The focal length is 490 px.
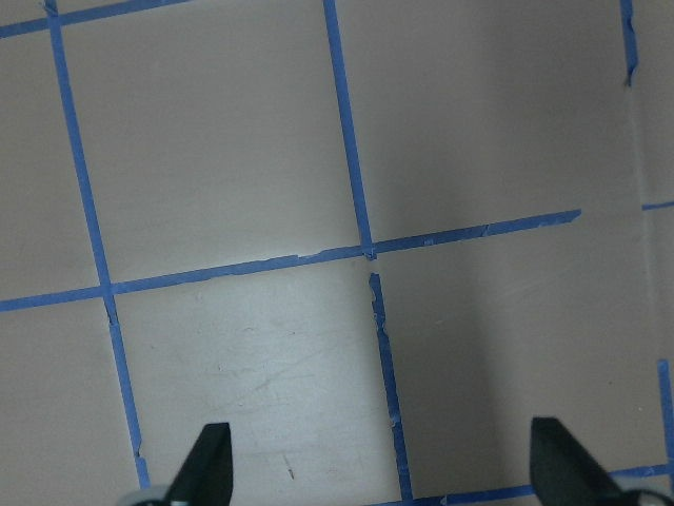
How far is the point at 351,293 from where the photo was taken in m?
0.436

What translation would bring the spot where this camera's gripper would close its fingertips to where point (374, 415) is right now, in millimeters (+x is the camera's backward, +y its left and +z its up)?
(-285, -19, -89)

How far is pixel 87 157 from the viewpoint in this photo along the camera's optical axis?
43.4 centimetres

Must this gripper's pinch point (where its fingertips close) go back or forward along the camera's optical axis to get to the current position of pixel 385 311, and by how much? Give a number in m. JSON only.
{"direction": "forward", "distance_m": 0.276}

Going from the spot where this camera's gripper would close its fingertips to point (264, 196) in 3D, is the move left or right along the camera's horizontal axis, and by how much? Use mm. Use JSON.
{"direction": "left", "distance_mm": 79}

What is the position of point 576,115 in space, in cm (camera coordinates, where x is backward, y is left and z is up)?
(-41.5, -20.1, 11.9)

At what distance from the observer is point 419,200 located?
427 millimetres

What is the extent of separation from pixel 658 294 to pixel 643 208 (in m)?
0.077

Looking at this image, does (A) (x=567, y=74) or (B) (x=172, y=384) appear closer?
(A) (x=567, y=74)

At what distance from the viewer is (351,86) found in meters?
0.420

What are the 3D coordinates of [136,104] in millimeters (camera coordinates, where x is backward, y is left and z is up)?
(-429, 179, 132)

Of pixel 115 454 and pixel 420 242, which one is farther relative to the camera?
pixel 115 454

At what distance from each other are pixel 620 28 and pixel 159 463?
560 millimetres

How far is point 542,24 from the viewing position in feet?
1.345

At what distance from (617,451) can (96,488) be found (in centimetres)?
48.4

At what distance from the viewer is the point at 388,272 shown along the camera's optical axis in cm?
43.3

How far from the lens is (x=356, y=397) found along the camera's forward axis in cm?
44.5

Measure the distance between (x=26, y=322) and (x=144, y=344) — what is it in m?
0.112

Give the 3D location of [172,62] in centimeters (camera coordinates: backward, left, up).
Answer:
(-42.4, 14.6, 16.7)

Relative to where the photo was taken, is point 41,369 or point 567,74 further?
point 41,369

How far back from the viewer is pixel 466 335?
0.436 meters

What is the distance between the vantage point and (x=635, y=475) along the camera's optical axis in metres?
0.441

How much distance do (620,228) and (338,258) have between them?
246 mm

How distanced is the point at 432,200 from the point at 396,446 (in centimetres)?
22.5

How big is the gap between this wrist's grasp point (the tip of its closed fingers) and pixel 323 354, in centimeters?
28.5
